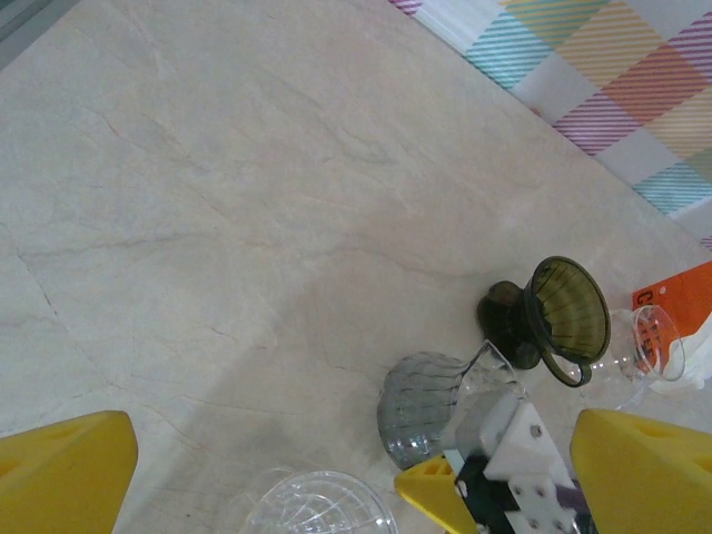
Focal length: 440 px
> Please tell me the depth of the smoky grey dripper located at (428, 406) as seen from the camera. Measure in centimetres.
Close to 32.8 centimetres.
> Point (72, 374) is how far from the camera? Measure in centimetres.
I'd estimate 29.2 centimetres.
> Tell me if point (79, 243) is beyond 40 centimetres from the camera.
no
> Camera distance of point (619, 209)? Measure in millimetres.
663 millimetres.
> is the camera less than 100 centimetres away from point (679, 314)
yes
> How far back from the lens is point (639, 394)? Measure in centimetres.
Somewhere near 54.0 centimetres.
